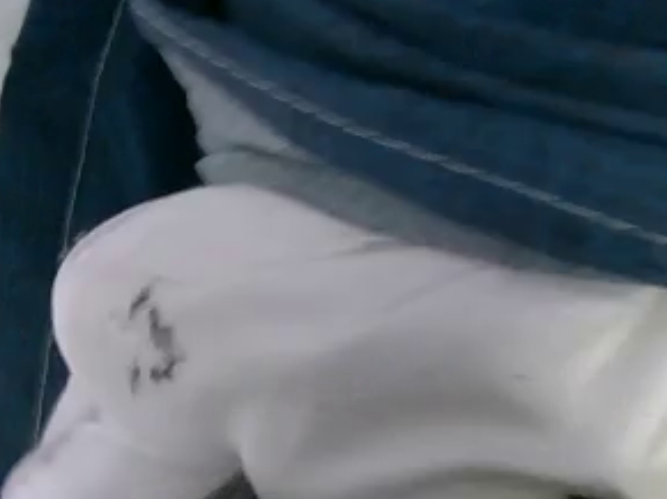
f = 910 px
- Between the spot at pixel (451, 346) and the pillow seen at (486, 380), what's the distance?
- 0.7 cm.
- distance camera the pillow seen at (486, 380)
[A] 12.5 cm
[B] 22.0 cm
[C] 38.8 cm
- [A] 12.5 cm
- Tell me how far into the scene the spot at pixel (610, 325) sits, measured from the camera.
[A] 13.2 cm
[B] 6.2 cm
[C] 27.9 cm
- [A] 13.2 cm
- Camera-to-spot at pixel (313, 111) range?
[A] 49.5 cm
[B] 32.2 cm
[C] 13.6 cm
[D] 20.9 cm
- [C] 13.6 cm
